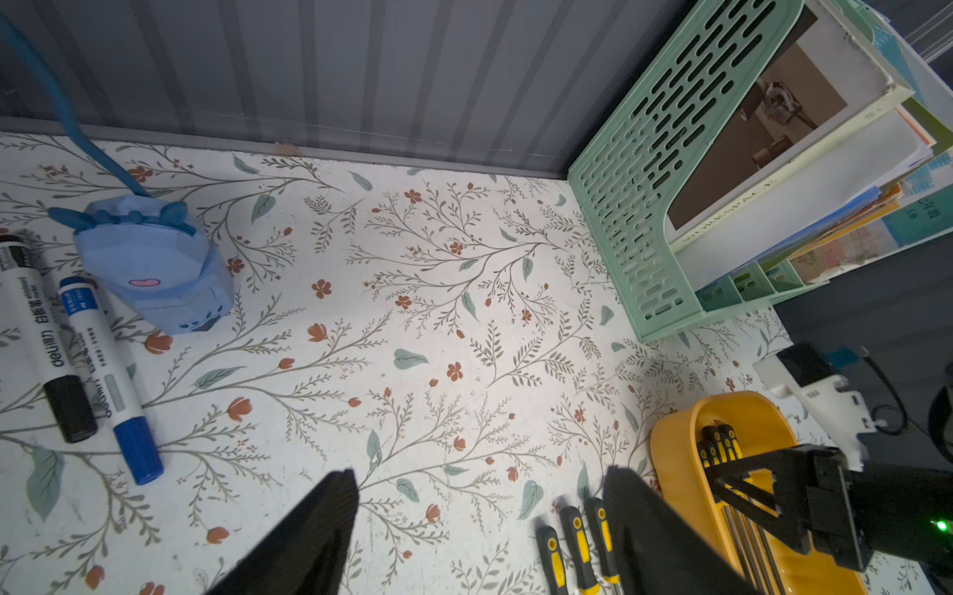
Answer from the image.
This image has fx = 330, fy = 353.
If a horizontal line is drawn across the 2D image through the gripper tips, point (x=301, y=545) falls below it.
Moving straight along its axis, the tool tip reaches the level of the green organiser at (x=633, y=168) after 13.9 in.
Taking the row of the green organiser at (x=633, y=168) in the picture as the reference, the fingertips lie below it.
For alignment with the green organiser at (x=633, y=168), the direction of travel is right.
